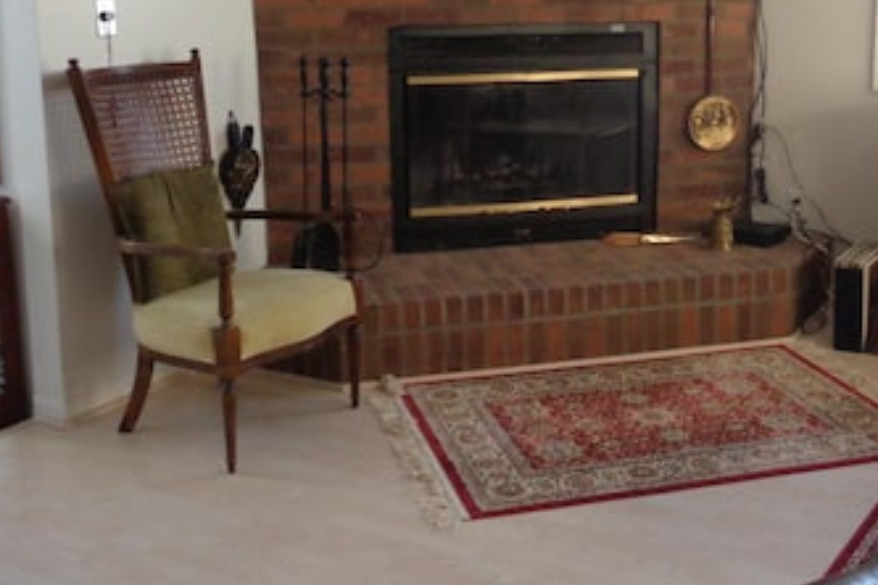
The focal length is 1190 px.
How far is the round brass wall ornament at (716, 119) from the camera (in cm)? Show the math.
Opposite edges: (712, 94), (712, 153)
True size ≈ 22.7 cm
Size in the image = 153 − 94 = 59 px
Distance from the camera = focal length × true size / size in the image = 1190 × 22.7 / 59 = 457.8 cm
